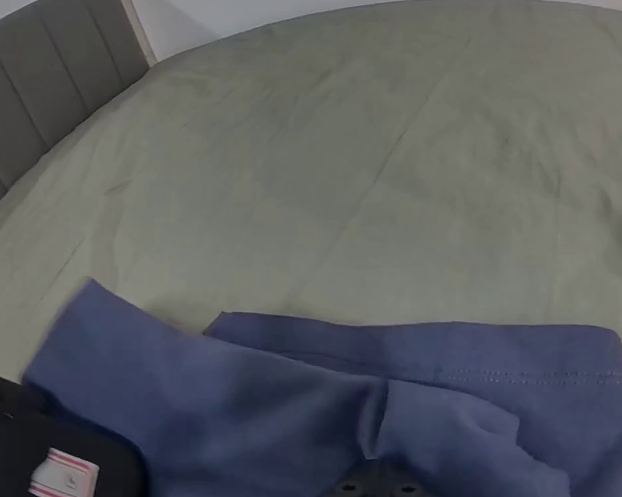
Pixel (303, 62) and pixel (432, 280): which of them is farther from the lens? Pixel (303, 62).
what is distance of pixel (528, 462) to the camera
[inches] 3.1 in.
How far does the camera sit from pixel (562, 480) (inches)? 2.9 in.
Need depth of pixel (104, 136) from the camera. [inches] 20.9 in.
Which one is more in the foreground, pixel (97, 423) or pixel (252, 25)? Pixel (97, 423).
